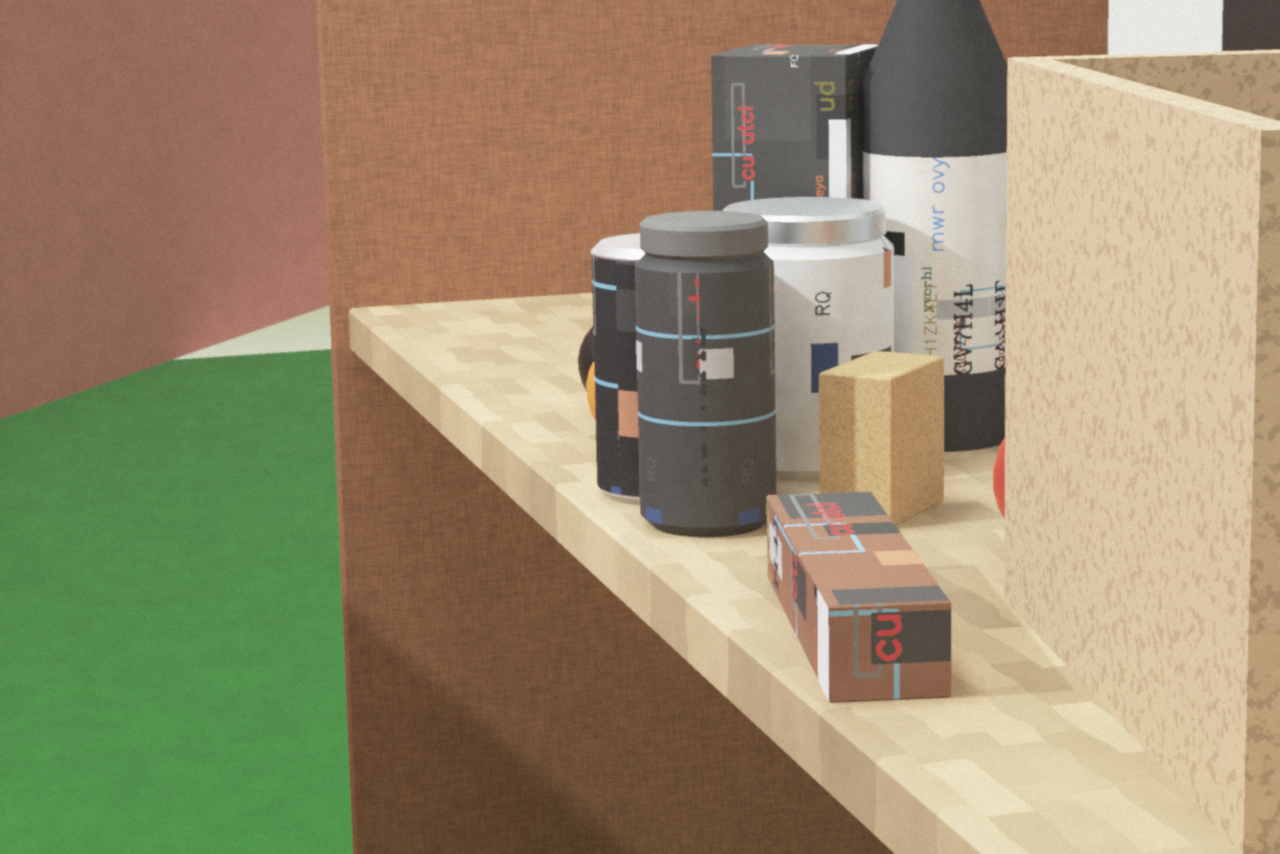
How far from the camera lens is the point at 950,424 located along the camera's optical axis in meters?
1.41

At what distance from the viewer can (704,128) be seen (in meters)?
1.95

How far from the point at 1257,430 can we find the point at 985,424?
1.972ft

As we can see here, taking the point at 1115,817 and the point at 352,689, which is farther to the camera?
the point at 352,689

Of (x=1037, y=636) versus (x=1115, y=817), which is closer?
(x=1115, y=817)

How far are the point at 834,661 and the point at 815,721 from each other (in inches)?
0.90

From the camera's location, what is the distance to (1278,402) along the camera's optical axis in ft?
2.68

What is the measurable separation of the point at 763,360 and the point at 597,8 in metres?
0.73

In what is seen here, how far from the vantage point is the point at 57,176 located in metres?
5.30

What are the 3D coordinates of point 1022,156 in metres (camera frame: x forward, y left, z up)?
(1.076, -0.148, 0.105)

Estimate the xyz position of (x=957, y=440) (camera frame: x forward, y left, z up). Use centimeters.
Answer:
(141.5, -16.1, -0.7)

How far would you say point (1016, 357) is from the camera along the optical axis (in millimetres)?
1099

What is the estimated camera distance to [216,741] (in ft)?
10.66

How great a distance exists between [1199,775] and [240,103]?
524.0 centimetres

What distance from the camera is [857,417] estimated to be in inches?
49.39

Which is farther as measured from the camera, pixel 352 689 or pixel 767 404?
pixel 352 689

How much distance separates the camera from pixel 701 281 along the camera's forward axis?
122.0cm
